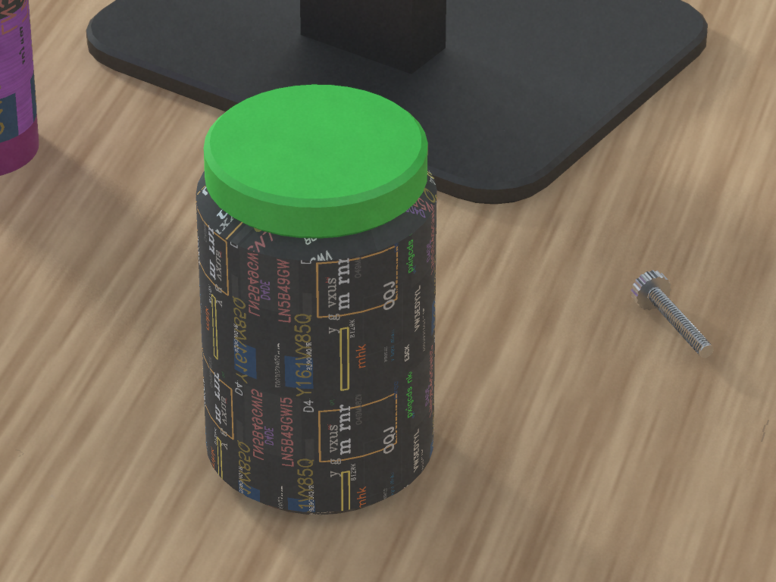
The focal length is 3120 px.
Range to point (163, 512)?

roughly 105cm

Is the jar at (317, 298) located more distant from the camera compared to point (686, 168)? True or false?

false

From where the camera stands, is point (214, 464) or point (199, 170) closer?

point (214, 464)

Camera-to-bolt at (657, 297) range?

roughly 113cm

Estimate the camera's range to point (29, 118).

roughly 122cm

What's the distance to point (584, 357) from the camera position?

roughly 112cm

